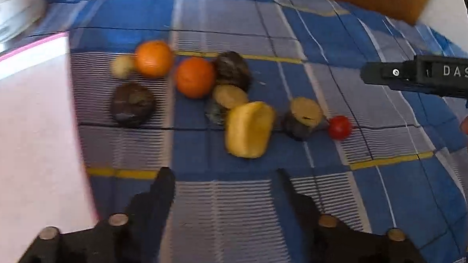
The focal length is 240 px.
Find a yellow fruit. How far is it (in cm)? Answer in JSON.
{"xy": [251, 121], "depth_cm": 19.9}
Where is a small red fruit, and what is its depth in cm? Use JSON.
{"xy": [339, 128], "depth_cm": 22.6}
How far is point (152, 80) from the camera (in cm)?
25.5
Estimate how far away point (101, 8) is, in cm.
33.0
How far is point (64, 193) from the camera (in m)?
0.158
